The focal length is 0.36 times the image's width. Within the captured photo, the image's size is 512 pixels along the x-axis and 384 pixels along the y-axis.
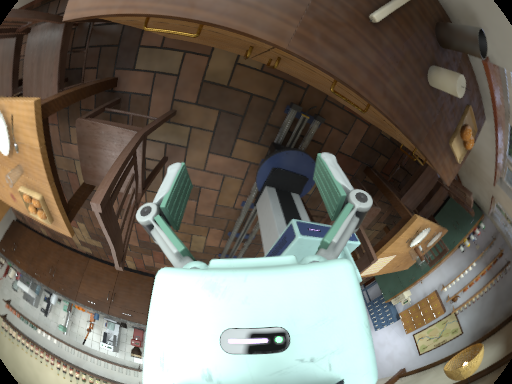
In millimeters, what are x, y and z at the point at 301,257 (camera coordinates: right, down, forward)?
(181, 260, 684)

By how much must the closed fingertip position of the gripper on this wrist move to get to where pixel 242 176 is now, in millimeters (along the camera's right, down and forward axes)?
(-105, -107, 1333)

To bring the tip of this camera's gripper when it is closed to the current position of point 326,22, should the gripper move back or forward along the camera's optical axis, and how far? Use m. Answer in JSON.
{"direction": "forward", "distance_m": 0.079}

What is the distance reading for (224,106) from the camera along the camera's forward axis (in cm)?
110.2

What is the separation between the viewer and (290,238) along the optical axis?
63.5 centimetres

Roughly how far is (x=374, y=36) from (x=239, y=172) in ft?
4.22

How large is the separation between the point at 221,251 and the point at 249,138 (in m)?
1.42

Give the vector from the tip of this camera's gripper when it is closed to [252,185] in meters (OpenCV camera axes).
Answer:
(-0.026, -0.037, 1.402)

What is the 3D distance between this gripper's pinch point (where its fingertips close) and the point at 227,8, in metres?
0.29

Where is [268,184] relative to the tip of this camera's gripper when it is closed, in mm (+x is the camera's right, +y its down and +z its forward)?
(87, -33, 1089)

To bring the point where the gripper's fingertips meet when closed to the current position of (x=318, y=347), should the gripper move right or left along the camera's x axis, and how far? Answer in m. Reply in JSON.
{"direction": "right", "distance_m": 0.020}

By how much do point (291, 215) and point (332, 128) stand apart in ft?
2.50

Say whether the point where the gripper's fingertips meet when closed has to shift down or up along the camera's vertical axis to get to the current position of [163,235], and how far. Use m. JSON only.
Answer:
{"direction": "down", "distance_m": 0.038}

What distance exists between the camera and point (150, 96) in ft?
3.18

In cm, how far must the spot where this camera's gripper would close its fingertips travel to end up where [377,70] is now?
38.2

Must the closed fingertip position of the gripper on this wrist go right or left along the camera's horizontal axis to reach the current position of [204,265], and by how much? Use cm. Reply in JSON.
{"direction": "left", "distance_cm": 1.8}

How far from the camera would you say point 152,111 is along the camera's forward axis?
1036mm

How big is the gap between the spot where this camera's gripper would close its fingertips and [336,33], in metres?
0.33

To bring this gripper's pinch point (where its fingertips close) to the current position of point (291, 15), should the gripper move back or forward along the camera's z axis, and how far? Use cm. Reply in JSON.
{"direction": "forward", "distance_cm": 7.2}

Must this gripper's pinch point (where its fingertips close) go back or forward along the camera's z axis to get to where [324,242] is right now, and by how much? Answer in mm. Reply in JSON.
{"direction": "back", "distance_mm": 59}
